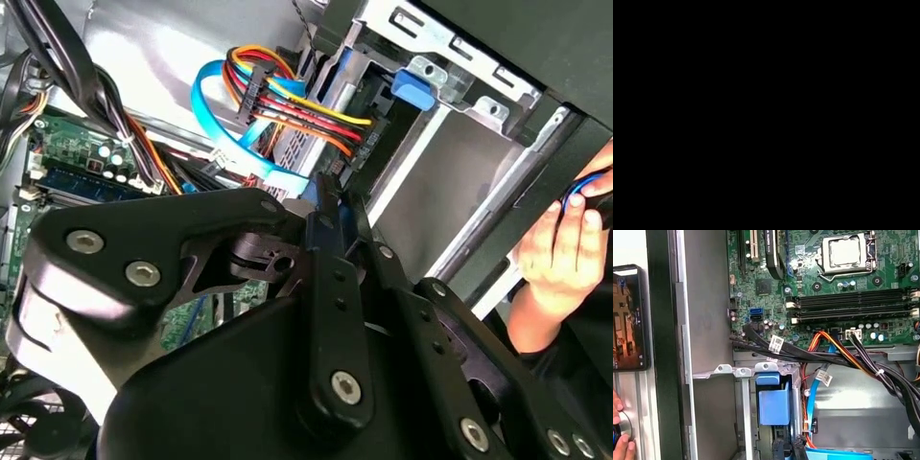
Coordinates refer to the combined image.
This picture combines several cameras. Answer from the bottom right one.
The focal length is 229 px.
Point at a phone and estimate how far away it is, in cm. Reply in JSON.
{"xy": [624, 319], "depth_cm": 35.6}
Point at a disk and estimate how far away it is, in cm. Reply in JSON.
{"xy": [774, 403], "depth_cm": 17.1}
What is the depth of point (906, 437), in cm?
30.1
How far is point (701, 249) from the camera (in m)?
0.246
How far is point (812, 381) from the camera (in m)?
0.268
